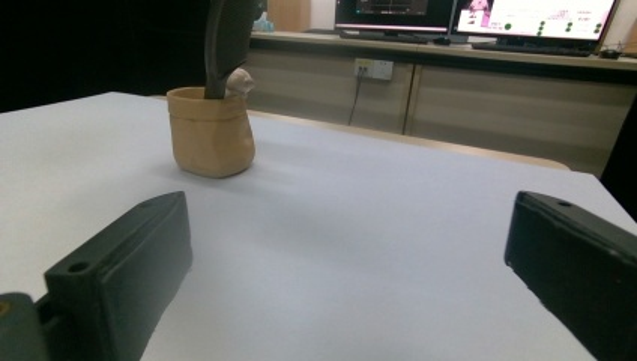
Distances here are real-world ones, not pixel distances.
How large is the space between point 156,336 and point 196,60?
4.315 ft

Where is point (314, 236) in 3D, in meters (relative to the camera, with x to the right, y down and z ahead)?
(-0.002, 0.042, 0.247)

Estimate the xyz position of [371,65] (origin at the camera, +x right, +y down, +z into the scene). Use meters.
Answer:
(0.242, -0.512, 1.444)

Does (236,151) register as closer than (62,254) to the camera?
No

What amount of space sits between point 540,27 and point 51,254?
1.827 metres

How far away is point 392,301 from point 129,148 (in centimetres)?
34.7

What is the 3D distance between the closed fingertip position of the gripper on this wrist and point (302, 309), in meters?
0.099

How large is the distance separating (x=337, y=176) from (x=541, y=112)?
1.269 m

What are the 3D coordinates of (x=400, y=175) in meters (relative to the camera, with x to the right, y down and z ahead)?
(0.090, -0.006, 0.353)

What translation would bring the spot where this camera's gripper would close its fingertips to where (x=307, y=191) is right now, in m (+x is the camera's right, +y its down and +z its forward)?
(-0.019, 0.002, 0.198)

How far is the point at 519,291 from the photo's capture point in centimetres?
20.6

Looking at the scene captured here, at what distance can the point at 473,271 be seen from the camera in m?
0.220

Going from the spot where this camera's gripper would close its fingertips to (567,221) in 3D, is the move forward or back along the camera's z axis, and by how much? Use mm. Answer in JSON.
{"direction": "back", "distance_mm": 40}

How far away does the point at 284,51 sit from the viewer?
1.597 m

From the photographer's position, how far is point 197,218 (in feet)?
0.852

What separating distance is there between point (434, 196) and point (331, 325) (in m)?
0.185

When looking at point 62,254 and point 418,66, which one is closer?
point 62,254

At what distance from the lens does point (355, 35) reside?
1.683 m

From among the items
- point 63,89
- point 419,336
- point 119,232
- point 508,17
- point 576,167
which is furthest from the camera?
point 508,17

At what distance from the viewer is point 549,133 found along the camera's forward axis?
4.154ft

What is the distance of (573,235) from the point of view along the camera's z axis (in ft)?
0.228

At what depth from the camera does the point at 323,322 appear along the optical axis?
0.177m

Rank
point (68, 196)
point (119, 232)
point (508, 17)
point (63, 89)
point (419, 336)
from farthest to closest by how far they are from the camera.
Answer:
point (508, 17), point (63, 89), point (68, 196), point (419, 336), point (119, 232)

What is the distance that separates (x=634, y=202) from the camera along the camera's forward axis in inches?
35.83

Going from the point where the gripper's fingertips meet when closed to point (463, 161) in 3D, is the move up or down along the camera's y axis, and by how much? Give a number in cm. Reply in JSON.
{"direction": "up", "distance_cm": 3.2}

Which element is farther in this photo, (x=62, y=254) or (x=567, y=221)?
(x=62, y=254)

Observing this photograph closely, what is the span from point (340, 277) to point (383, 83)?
4.549 feet
